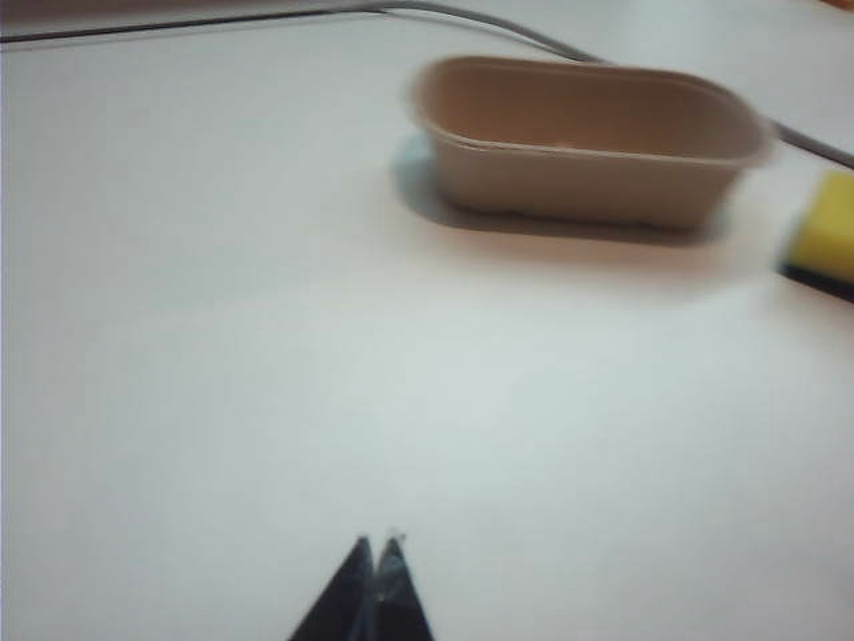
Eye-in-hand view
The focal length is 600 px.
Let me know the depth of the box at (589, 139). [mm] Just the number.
370
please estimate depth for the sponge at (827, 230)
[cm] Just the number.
28.5
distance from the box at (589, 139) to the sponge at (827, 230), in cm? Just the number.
14.1
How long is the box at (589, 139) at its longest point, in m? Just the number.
0.164
